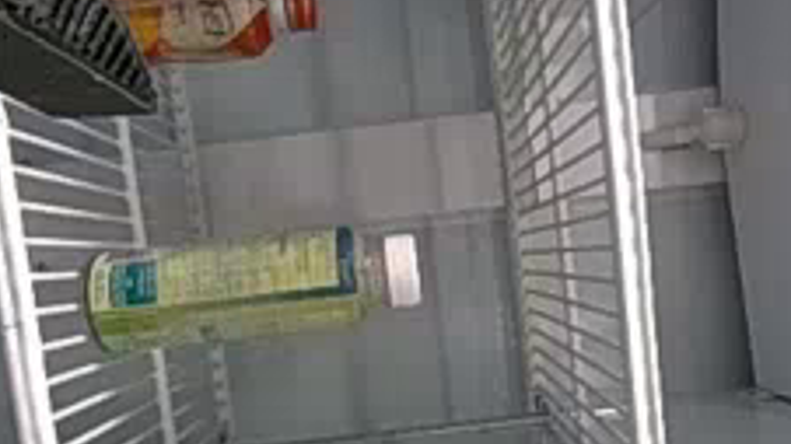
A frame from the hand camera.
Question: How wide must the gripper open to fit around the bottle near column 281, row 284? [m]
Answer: Approx. 0.055 metres

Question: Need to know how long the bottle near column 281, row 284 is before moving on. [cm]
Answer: Approx. 17.3 centimetres

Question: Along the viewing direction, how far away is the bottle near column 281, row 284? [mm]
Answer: Approx. 401 millimetres

